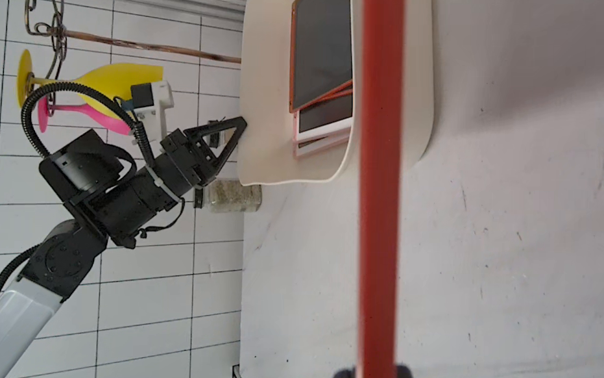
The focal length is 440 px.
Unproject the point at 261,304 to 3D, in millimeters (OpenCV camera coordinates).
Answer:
(-64, 186, 815)

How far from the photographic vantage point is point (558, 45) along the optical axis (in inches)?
8.45

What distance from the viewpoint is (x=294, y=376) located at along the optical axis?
24.97 inches

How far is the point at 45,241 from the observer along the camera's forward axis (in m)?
0.558

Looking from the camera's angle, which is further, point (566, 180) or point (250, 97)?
point (250, 97)

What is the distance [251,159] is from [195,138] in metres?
0.075

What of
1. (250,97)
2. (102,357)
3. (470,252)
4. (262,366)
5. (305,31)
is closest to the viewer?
(470,252)

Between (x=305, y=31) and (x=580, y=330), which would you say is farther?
(x=305, y=31)

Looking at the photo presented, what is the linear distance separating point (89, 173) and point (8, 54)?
0.481 metres

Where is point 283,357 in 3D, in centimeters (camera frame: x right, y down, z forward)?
(-2.1, 22.8, 68.4)

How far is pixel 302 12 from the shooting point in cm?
55.3

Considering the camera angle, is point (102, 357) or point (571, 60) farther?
point (102, 357)

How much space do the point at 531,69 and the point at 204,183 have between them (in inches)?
17.62

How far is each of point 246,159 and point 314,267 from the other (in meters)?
0.159

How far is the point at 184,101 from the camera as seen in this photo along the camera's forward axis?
3.213ft

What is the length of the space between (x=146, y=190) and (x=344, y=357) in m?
0.306

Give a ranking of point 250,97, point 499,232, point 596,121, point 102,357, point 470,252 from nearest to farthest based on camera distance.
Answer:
1. point 596,121
2. point 499,232
3. point 470,252
4. point 250,97
5. point 102,357

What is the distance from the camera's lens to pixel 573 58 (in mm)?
206

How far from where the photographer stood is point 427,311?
33.7 cm

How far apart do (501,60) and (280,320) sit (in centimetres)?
54.3

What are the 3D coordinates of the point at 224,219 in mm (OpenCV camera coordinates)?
(-160, 56, 1001)

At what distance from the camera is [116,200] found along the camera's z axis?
0.580 metres

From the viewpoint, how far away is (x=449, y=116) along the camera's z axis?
1.008ft
